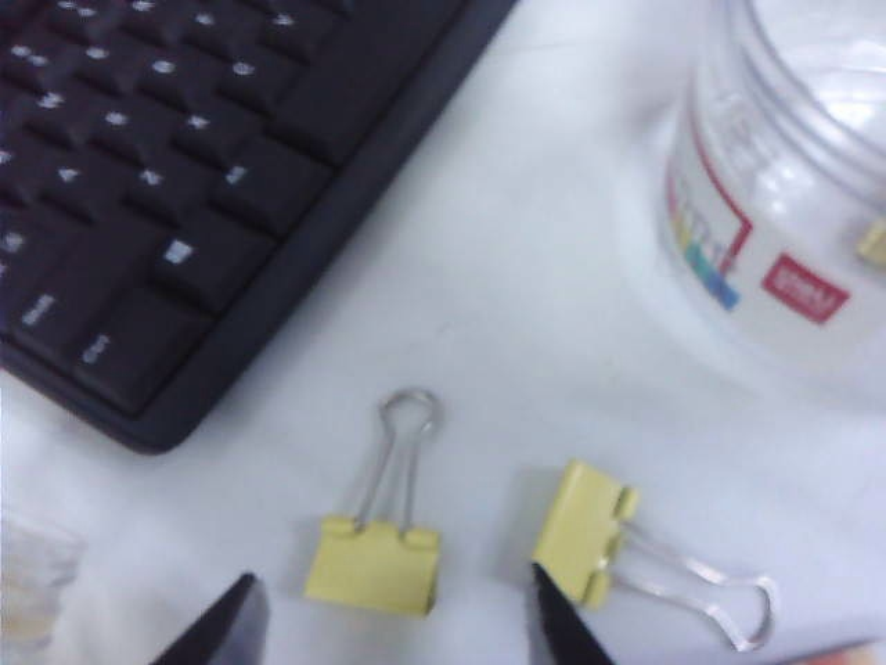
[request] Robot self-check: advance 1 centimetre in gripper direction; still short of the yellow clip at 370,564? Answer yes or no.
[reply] yes
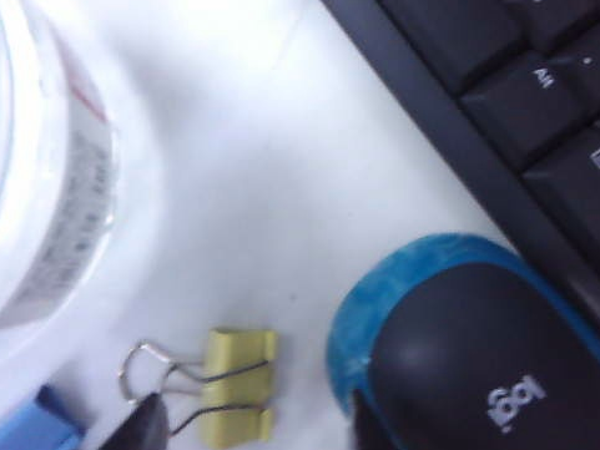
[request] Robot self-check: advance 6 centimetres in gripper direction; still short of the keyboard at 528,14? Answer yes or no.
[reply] yes
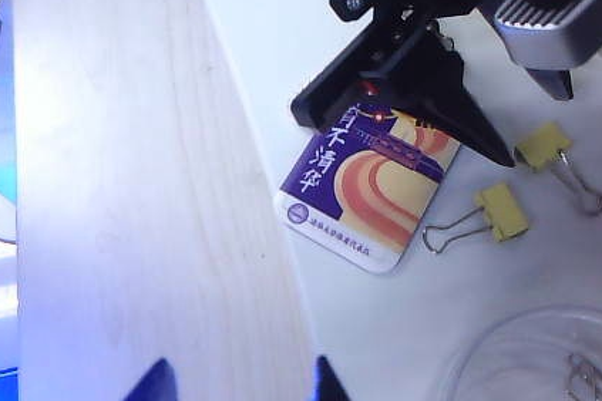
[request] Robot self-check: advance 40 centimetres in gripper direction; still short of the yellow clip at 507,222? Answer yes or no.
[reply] no
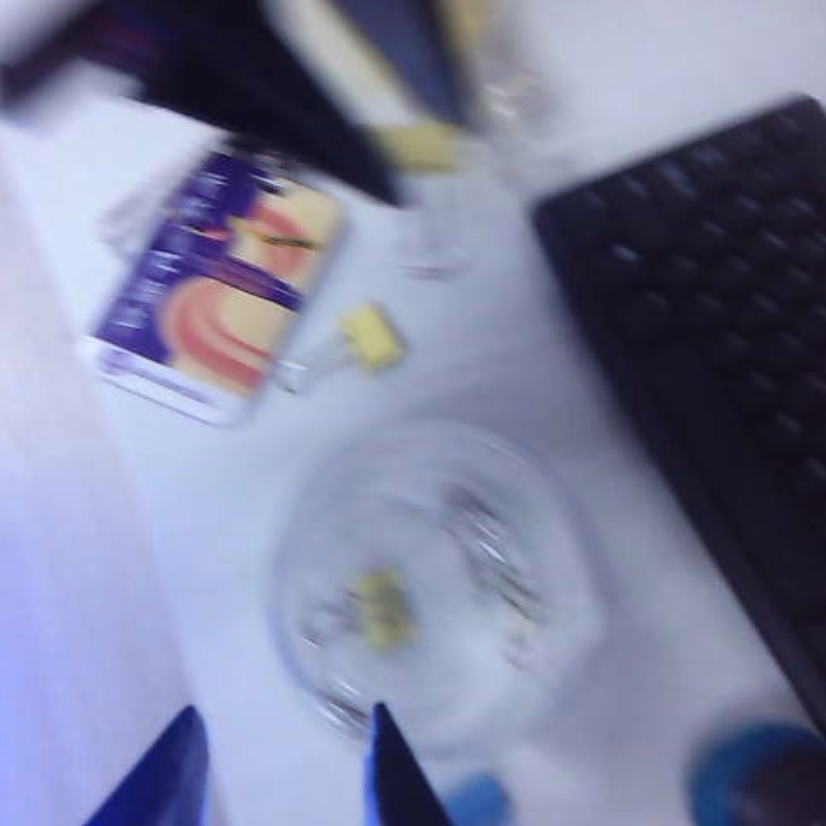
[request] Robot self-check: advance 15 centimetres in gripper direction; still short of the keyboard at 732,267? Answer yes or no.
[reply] yes
